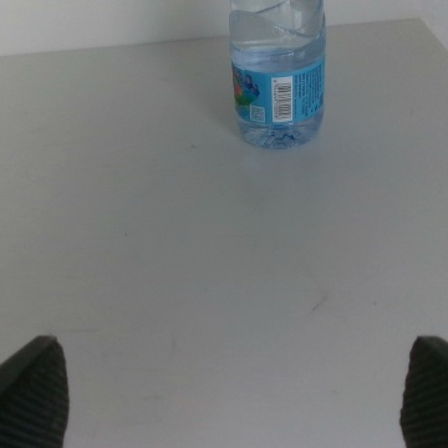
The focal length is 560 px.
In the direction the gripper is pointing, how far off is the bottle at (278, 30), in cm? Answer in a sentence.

Along the tool axis, the bottle at (278, 30) sits beyond the tool tip by 28.0 centimetres.

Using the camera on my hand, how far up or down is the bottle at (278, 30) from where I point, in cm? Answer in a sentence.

For the arm to point straight at the bottle at (278, 30), its up/down shift in the gripper's own frame is 6.2 centimetres up.

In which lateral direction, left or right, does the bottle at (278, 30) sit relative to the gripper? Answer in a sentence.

Relative to the gripper, the bottle at (278, 30) is on the right.

